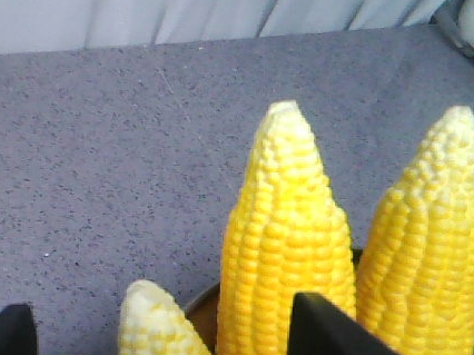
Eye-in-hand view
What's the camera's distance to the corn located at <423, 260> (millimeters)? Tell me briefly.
Roughly 196 mm from the viewpoint.

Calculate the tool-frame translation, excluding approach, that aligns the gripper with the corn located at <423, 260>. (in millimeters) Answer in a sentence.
To center the corn located at <423, 260> on the tool axis, the gripper moves 93 mm to the right and 21 mm down.

